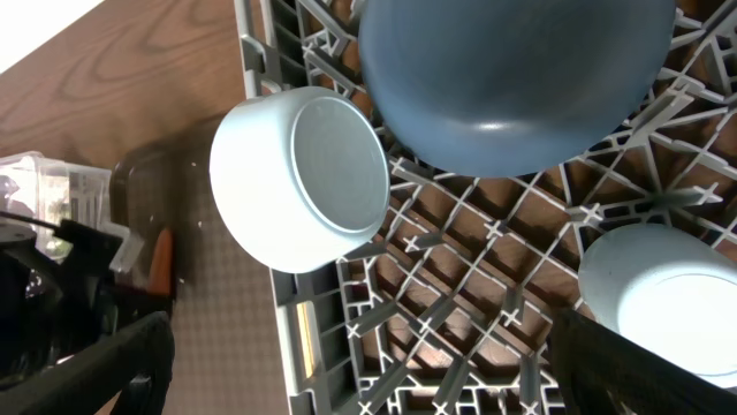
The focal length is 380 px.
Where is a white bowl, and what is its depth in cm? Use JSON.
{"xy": [301, 171], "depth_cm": 18.6}
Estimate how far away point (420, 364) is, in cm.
33.3
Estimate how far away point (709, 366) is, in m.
0.157
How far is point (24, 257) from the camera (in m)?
0.283
